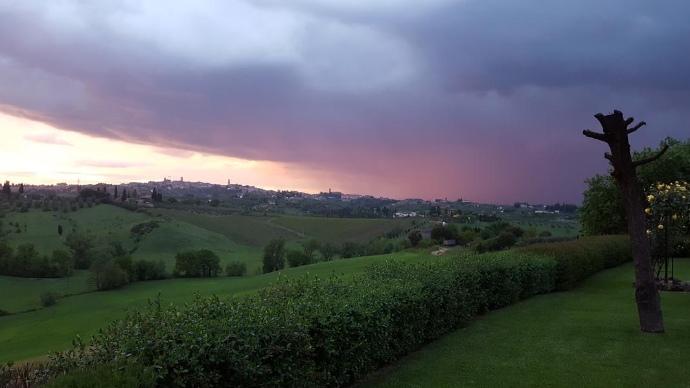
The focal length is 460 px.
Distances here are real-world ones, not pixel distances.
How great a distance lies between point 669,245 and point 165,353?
66.5 ft

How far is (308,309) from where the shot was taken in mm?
5651

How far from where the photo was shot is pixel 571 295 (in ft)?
46.4

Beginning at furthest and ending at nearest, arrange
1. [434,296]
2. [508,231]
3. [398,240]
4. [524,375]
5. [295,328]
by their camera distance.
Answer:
[398,240]
[508,231]
[434,296]
[524,375]
[295,328]

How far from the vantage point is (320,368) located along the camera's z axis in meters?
5.43

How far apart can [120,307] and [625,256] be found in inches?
1704

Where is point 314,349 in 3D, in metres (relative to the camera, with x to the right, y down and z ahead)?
(-0.34, 1.74, 5.25)

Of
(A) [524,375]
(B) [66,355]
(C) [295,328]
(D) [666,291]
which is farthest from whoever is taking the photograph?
(D) [666,291]

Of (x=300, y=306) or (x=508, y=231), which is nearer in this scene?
(x=300, y=306)

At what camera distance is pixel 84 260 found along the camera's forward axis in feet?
221

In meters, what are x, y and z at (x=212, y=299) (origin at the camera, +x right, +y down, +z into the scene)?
(-1.63, 1.30, 5.76)

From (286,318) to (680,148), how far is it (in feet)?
114

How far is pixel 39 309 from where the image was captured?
49925 millimetres

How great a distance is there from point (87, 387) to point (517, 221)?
69.9m

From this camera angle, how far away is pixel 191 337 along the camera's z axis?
4.11 meters

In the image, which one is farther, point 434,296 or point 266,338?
point 434,296

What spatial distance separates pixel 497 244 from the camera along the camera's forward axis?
3249 cm

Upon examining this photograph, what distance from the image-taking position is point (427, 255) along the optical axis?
33962 millimetres

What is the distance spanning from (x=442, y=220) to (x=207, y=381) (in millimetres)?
73818

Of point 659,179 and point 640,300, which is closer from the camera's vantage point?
point 640,300

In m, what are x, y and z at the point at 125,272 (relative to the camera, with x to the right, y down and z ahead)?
(-28.00, 9.99, 59.96)

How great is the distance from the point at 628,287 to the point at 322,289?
12785mm

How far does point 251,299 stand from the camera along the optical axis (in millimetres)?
6175
